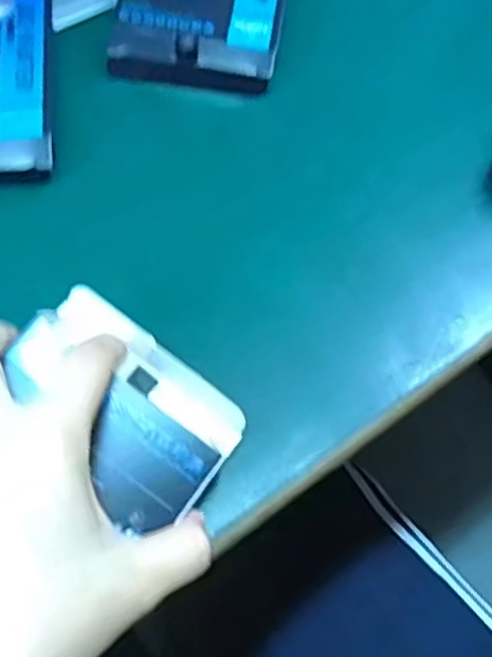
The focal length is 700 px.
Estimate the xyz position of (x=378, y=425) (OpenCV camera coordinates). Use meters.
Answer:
(0.058, 0.042, 0.312)

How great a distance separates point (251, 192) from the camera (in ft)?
1.205

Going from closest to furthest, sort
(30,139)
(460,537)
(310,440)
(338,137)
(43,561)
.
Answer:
(43,561)
(310,440)
(30,139)
(338,137)
(460,537)

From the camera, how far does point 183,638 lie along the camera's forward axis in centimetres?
56.3

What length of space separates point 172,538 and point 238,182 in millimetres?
196

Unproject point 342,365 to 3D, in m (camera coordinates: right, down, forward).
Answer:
(0.044, 0.017, 0.326)

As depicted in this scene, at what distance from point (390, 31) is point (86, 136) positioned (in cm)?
20.1

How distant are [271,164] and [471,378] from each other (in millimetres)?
865

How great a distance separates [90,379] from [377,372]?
140 millimetres

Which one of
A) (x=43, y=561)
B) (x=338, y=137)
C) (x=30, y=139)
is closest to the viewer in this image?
(x=43, y=561)

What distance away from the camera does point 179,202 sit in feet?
1.173

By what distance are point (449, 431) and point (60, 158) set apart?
962 millimetres

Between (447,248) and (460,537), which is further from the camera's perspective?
(460,537)

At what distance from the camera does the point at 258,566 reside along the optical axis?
592 mm

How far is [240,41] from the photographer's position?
390mm

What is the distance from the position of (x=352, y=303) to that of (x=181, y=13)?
0.193 meters

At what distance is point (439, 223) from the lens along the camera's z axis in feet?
1.212

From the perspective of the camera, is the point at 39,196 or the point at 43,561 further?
the point at 39,196

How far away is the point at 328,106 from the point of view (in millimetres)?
394

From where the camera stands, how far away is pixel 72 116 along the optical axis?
0.367 m

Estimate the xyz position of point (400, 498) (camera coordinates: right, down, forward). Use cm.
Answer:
(26.1, 28.8, 120.9)

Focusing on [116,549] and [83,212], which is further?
[83,212]

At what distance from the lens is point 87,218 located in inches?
13.70
